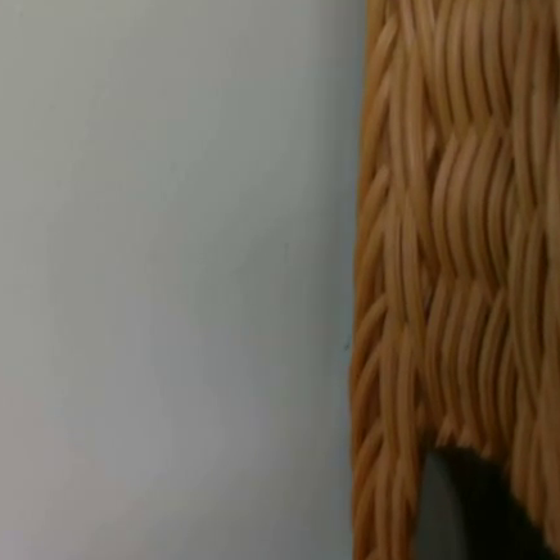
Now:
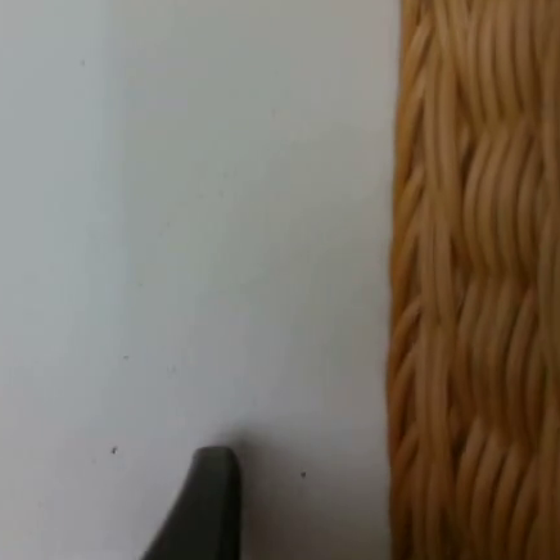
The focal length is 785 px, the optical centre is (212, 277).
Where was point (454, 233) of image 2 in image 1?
moved
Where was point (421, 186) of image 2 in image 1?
moved
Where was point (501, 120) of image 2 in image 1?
moved
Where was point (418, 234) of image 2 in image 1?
moved
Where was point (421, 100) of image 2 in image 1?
moved
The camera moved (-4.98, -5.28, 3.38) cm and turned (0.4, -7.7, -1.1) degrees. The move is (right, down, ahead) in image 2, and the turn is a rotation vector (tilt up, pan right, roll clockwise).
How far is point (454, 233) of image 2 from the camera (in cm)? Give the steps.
Same point in image 1: it moved, so can't triangulate
Depth by eye ~ 11.3 cm
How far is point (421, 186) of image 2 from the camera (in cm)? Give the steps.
Same point in image 1: it moved, so can't triangulate
Depth by eye ~ 11.8 cm
